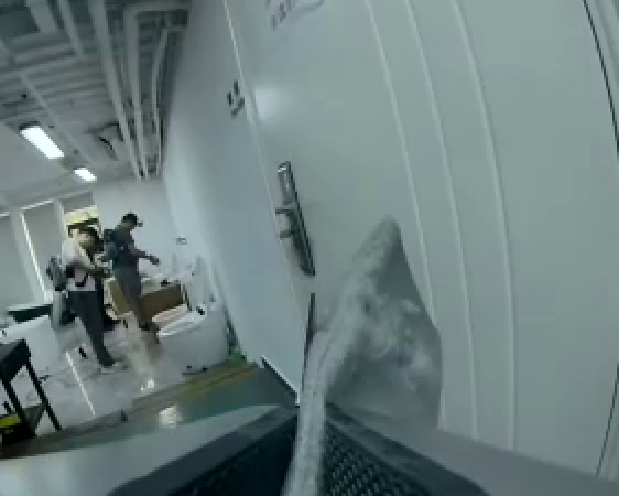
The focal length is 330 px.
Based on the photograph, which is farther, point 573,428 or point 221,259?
point 221,259

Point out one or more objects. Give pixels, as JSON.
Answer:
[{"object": "dust bag", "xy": [362, 327]}]

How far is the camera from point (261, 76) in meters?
0.919

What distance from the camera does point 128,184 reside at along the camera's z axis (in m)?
4.313

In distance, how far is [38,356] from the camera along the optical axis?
364.9 cm

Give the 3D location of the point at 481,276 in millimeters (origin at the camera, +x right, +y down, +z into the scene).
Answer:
(260, 44, 470)

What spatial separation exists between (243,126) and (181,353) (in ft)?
7.713

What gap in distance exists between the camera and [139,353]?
11.605 feet

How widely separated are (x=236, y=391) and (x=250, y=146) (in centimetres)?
148.1

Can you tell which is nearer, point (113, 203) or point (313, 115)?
point (313, 115)

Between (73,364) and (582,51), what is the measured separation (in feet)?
16.376

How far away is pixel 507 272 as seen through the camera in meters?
0.427

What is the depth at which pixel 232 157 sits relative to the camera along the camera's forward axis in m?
1.467

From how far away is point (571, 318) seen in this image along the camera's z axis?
14.00 inches

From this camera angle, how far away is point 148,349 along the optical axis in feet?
11.831

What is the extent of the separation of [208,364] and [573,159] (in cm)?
311.1

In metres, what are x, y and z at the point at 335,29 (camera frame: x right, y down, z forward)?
(0.051, -0.424, 0.576)

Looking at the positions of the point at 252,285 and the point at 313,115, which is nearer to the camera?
the point at 313,115
